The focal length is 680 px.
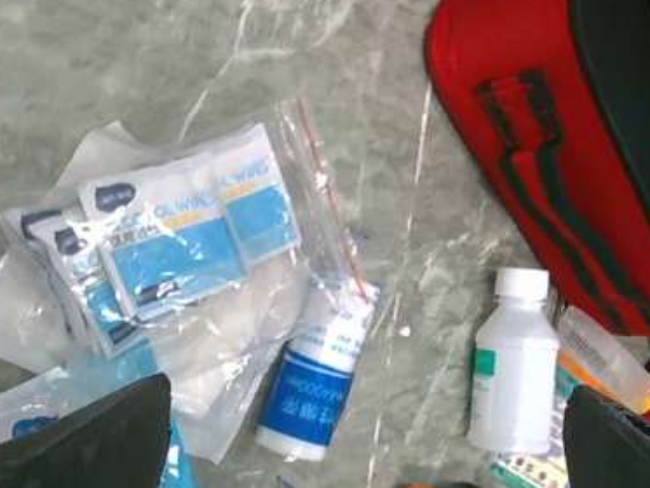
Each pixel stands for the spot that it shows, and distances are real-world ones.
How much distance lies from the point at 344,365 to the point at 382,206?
91 millimetres

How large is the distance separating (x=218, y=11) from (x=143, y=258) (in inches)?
4.53

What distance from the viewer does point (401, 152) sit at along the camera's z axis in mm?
351

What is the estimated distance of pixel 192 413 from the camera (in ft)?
0.866

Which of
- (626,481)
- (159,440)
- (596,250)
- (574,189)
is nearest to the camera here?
(626,481)

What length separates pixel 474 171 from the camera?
38.3 centimetres

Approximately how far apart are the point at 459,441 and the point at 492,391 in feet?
0.140

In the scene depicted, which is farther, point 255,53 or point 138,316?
point 255,53

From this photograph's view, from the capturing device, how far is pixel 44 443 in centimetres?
10.4

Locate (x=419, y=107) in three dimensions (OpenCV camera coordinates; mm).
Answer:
(49, -70, 358)

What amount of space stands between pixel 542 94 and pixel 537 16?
3.4 cm

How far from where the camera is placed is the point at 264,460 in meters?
0.301

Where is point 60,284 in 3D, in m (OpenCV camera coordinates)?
(-0.086, 0.014, 0.230)

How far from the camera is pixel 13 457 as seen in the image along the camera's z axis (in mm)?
98

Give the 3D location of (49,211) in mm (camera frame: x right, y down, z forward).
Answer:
(-89, -10, 233)

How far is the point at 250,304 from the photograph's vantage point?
10.06 inches

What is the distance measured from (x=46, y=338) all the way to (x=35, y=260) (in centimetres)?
2.7

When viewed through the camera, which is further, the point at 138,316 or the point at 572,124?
the point at 572,124

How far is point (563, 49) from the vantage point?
29.5cm

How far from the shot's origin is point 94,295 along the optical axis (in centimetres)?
23.2

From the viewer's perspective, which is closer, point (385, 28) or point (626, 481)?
point (626, 481)

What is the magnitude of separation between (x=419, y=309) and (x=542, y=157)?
9.9 cm

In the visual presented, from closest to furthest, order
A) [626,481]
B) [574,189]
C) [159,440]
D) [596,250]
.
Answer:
[626,481], [159,440], [574,189], [596,250]
